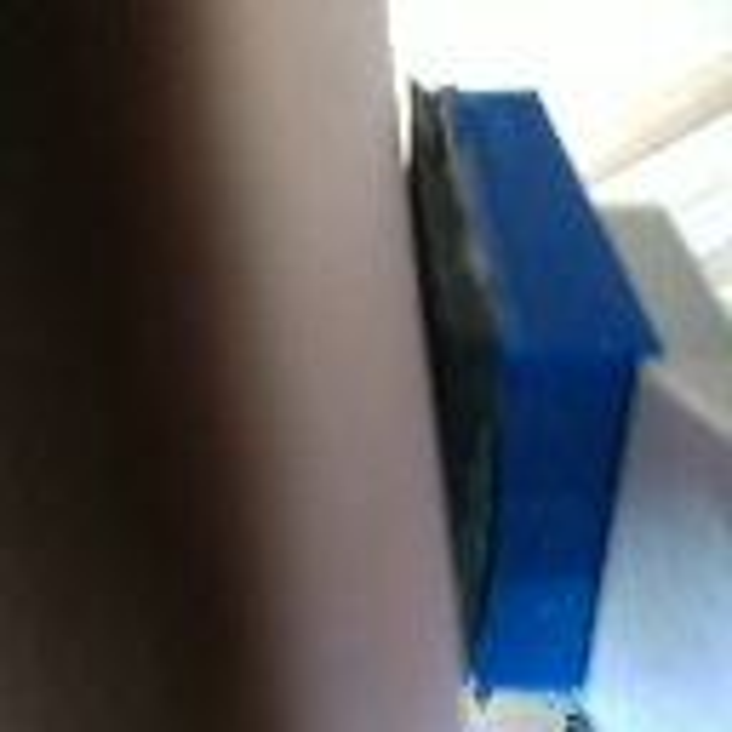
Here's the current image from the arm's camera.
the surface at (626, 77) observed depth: 0.472 m
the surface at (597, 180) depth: 0.503 m
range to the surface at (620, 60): 0.467 m
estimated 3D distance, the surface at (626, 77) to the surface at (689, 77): 0.042 m
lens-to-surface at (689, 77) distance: 0.473 m
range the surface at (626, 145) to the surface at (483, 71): 0.111 m
